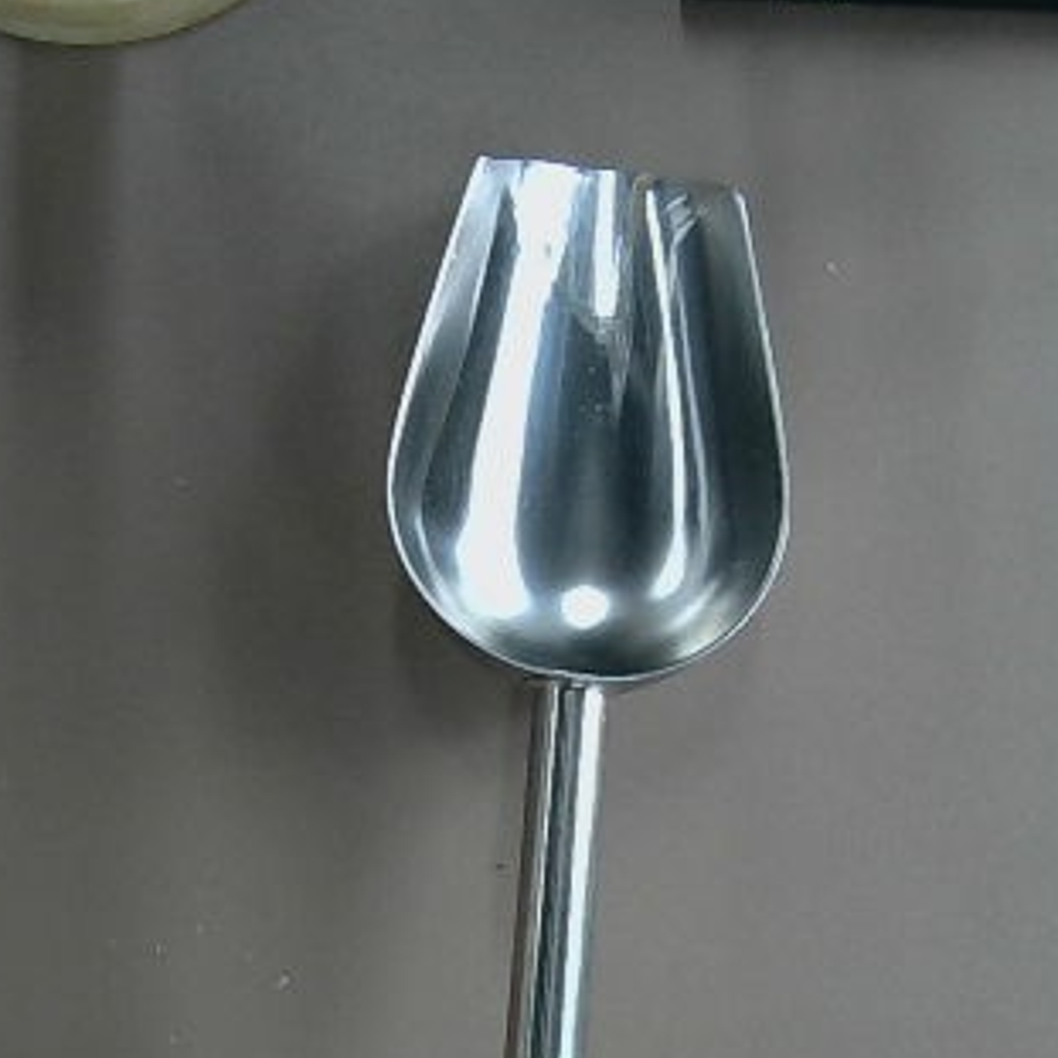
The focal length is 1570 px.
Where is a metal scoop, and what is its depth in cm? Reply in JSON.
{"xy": [590, 491], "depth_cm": 39.0}
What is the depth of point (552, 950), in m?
0.359
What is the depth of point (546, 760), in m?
0.368
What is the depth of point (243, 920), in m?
0.406
